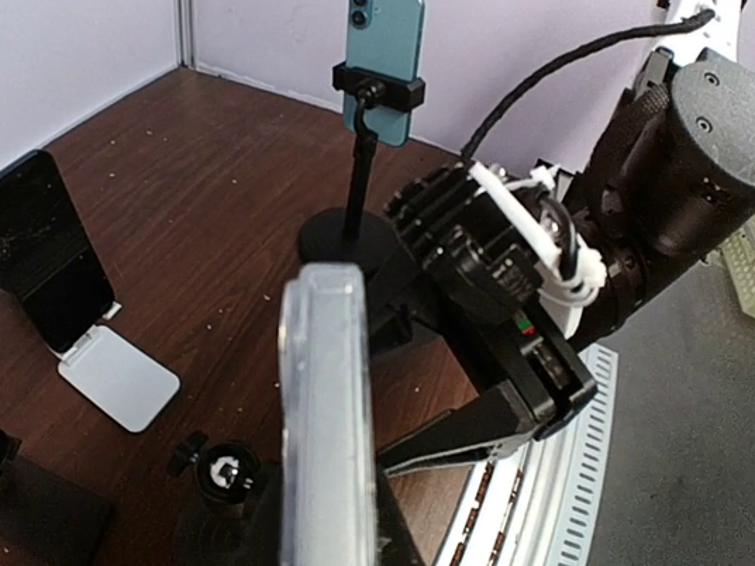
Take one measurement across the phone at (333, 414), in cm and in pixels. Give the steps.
Actual size ≈ 1.1 cm
Edge pixels: (284, 415), (371, 414)
Apparent size = √((371 - 284)² + (415 - 414)²) = 87 px
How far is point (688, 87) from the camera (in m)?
0.128
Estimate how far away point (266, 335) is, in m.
0.442
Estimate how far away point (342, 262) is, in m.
0.498
